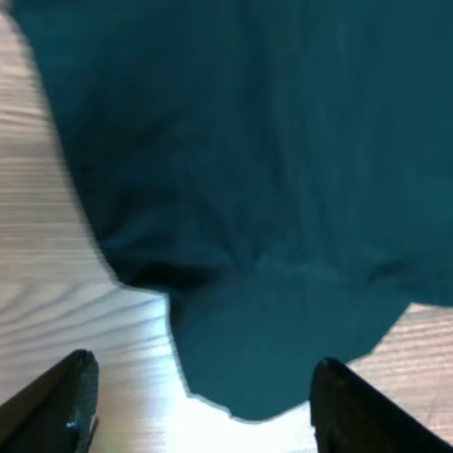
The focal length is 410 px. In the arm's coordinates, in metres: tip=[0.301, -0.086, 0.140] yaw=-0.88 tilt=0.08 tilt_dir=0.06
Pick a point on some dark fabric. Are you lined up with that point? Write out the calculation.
Dark fabric: pixel (336, 152)
Spot straight below the gripper: (193, 183)
Error right in the picture ≈ 0.082 m
Error up in the picture ≈ 0.019 m
Picture right, in the arm's axes = (cos(yaw), sin(yaw)) = (cos(-0.88), sin(-0.88)) = (0.637, -0.771)
Picture up, in the arm's axes = (-sin(yaw), cos(yaw)) = (0.771, 0.637)
Move = error right · picture right + error up · picture up = 0.082 · (0.637, -0.771) + 0.019 · (0.771, 0.637) = (0.067, -0.051) m
New position = tip + move = (0.301, -0.086) + (0.067, -0.051) = (0.368, -0.137) m
Distance to move = √(0.067² + (-0.051)²) = 0.084 m
Lined up (within 0.02 m)? 0.084 ≥ 0.02, so no
